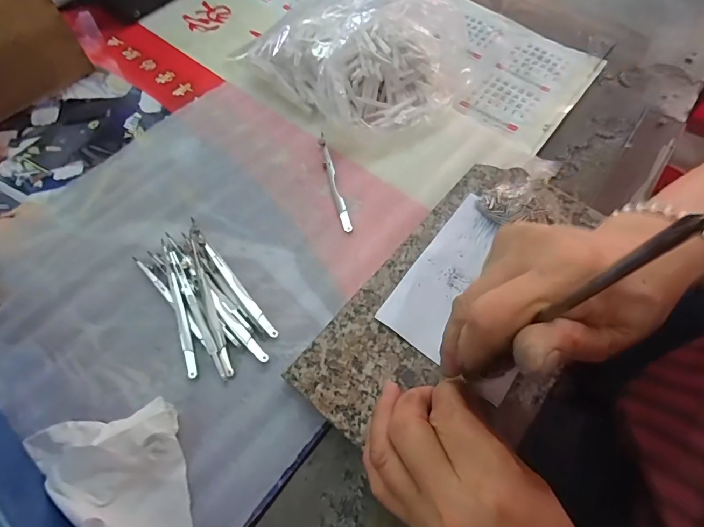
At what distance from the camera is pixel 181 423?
25.4cm

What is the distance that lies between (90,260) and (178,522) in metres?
0.202

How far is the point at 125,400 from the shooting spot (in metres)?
0.261

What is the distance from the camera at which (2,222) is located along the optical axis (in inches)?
12.66

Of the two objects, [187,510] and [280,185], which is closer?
[187,510]

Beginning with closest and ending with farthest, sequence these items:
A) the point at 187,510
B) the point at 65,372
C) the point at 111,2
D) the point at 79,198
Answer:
the point at 187,510
the point at 65,372
the point at 79,198
the point at 111,2

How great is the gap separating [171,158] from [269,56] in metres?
0.133

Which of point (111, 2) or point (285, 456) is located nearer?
point (285, 456)

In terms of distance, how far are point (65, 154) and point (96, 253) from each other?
11.8 centimetres

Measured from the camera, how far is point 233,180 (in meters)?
0.340

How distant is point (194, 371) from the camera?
26.5 cm

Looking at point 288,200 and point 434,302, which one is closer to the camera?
point 434,302

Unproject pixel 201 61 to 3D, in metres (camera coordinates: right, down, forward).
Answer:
(-0.161, -0.216, 0.413)

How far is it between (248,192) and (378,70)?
166 millimetres

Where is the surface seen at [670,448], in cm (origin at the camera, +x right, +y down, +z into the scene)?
(26.3, 15.3, 31.9)

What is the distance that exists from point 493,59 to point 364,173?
0.213m

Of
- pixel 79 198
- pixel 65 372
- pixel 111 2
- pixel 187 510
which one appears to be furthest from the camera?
pixel 111 2

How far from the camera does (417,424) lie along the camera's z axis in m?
0.191

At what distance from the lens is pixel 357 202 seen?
1.093 feet

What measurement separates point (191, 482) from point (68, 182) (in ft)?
0.904

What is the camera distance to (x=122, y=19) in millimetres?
434

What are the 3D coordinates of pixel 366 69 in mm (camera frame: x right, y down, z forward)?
(13, -182, 362)

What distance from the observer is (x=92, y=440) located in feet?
0.739
